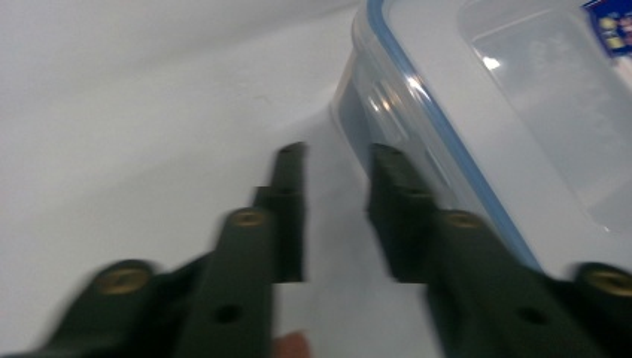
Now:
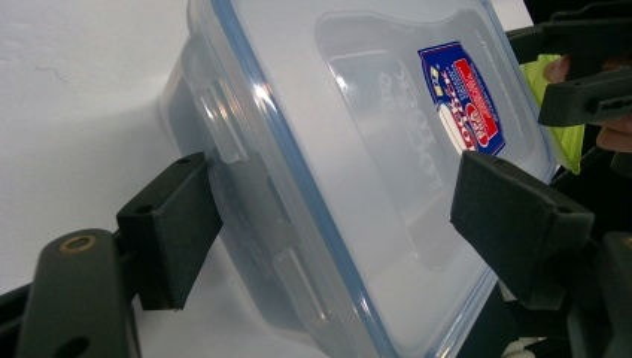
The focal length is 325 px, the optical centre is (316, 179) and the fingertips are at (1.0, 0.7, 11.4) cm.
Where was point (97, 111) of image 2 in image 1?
[291, 120]
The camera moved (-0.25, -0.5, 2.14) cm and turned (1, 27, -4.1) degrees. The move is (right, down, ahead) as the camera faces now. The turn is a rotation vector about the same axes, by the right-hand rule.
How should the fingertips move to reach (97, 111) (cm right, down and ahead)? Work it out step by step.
Match in image 1: (291, 120)
Lens distortion: small, but the point shifts too little to triangulate reliably
Depth: about 11.2 cm
Right of the camera = (x - centre x) * depth / focal length = (97 - 316) * 11.2 / 325 = -7.5 cm
Down from the camera = (y - centre y) * depth / focal length = (111 - 179) * 11.2 / 325 = -2.3 cm
From the fingertips = (right, down, depth) - fingertips = (-7.5, -2.3, 11.2) - (1.0, 0.7, 11.4) = (-8.5, -3.0, -0.2) cm
If I closed now, would that point be between the fingertips? no
